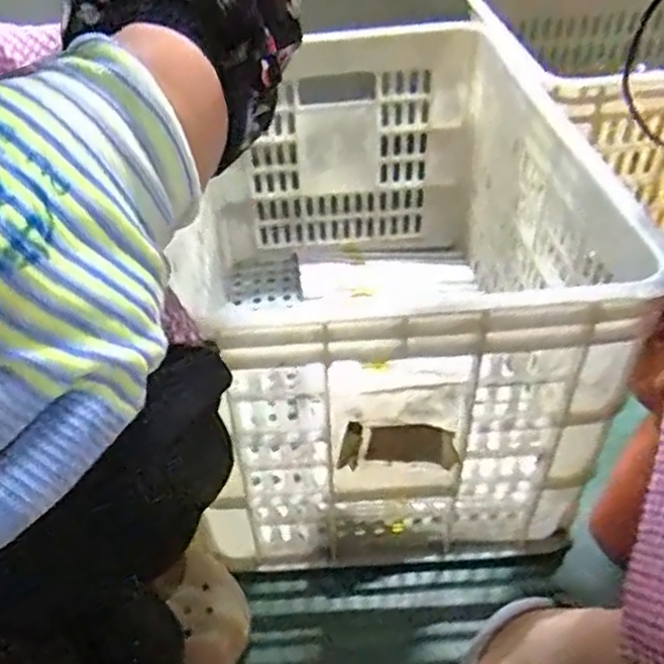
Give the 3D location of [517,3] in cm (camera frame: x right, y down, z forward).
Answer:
(26.1, -46.4, 105.8)

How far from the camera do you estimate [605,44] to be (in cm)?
86.0

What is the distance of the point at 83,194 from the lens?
196mm

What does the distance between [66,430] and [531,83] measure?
588mm

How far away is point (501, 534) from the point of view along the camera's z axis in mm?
590

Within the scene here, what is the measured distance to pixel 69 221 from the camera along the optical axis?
0.190 m

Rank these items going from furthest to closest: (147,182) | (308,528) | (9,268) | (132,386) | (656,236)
(308,528) → (656,236) → (147,182) → (132,386) → (9,268)

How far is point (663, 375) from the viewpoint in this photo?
1.316ft

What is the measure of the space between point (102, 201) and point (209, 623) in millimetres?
402

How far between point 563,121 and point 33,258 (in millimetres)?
512

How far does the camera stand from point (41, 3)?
1.110ft

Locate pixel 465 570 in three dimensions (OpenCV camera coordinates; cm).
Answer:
(11.8, 21.3, 59.8)

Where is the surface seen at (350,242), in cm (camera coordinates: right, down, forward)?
(2.3, -11.6, 93.3)

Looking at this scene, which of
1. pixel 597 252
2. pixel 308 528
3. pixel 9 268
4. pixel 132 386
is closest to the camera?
pixel 9 268

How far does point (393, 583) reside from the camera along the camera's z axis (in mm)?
594

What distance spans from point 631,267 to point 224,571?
0.386m

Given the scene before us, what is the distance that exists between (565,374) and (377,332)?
133 millimetres

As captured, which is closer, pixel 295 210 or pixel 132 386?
pixel 132 386

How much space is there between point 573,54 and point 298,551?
71.8 cm

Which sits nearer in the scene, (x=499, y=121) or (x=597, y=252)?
(x=597, y=252)

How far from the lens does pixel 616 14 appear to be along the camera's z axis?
33.52 inches

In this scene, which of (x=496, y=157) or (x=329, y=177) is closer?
(x=496, y=157)

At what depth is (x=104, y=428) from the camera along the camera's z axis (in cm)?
18.9
